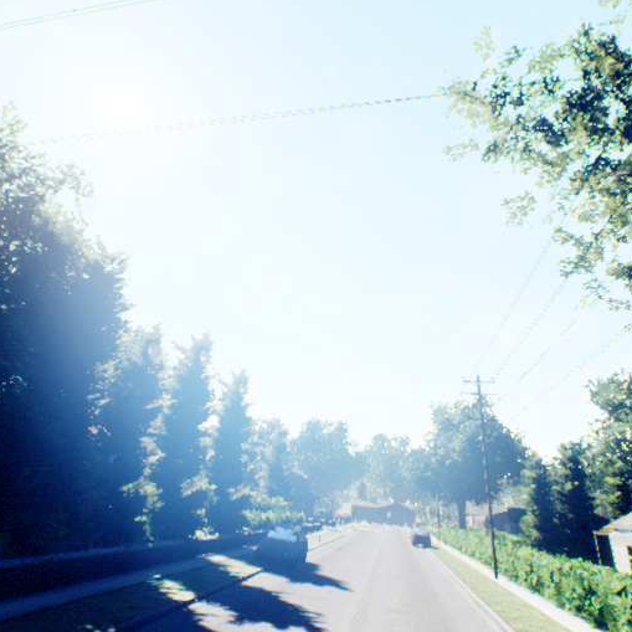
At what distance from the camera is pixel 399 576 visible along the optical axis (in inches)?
789

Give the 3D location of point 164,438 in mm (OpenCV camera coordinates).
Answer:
(-7394, 5991, 19032)

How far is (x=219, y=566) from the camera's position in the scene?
16.3 metres

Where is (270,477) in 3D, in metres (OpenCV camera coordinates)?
(-7.95, 27.46, 67.21)

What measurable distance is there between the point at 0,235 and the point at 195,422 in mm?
11626

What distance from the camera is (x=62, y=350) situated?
474 inches

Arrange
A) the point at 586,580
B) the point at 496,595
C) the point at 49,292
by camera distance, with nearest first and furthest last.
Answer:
the point at 49,292 < the point at 586,580 < the point at 496,595

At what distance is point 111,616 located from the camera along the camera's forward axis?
866 cm

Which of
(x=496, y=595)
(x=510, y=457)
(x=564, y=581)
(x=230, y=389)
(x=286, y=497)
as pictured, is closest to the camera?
(x=564, y=581)

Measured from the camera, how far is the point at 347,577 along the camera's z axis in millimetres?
17823

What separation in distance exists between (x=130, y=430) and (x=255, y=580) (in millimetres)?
7475

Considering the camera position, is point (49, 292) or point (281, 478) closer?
point (49, 292)

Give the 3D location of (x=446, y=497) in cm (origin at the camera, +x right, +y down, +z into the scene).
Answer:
(2274, 3197, 7091)

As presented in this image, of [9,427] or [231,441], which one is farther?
[231,441]

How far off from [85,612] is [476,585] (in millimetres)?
17837

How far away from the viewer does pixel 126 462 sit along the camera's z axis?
15.4 m

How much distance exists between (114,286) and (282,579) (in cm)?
1331

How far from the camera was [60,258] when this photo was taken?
1648 centimetres

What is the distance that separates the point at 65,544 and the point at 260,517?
49.9 feet

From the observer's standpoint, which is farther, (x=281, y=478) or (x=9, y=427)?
(x=281, y=478)

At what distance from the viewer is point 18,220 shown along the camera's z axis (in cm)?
1291

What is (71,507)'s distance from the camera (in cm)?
1114

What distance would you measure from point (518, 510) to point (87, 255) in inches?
2867
